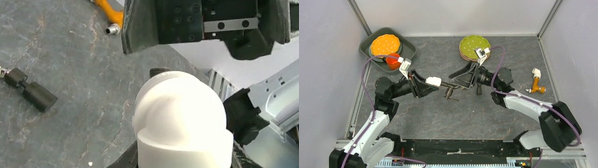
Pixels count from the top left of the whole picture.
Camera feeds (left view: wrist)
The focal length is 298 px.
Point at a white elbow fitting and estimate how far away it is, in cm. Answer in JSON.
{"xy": [183, 141], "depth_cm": 9.9}
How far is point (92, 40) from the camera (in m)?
0.609
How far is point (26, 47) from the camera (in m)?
0.486
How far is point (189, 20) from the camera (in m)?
0.241
